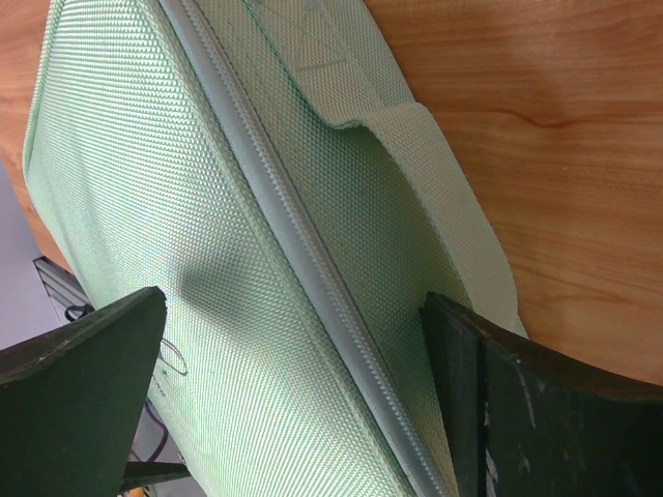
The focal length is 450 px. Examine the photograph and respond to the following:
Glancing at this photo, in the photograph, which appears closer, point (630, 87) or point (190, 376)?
point (630, 87)

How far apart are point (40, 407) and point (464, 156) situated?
0.16m

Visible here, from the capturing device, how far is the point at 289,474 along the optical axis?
159mm

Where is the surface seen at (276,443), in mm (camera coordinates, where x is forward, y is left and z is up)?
(154, 19, -68)

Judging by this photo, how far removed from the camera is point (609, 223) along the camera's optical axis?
154 mm

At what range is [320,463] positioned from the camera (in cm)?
14.1

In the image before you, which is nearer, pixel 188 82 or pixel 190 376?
pixel 188 82

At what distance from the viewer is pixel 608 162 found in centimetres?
14.7

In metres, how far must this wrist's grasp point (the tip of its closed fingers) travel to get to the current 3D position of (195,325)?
0.04

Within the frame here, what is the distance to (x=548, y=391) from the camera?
0.235 feet

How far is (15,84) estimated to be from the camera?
0.47 metres

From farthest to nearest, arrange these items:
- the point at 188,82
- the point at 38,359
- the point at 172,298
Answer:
the point at 172,298
the point at 188,82
the point at 38,359

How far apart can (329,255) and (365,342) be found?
25mm

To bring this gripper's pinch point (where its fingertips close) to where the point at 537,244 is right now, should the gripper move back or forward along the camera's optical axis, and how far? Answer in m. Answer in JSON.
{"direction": "forward", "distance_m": 0.024}

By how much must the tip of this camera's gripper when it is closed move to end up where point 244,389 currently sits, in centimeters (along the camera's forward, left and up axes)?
(0.5, 1.7, -3.2)

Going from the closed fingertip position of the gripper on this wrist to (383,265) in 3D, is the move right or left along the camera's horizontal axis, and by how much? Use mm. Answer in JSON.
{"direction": "right", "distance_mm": 28}

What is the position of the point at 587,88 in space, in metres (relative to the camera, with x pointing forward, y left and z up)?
(0.142, -0.080, 0.050)

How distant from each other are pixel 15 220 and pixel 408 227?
0.81 meters

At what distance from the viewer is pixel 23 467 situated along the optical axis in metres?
0.07

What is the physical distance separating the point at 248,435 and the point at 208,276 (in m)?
0.07

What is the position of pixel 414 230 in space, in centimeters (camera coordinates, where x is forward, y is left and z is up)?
(13.7, -2.5, 0.6)

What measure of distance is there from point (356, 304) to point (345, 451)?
4.5 centimetres

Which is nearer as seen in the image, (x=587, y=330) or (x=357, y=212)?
(x=357, y=212)

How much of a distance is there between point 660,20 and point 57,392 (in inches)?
6.90

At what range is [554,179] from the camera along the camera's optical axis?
0.16 metres

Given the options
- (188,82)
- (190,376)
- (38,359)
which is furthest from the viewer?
(190,376)

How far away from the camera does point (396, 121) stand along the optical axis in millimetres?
128
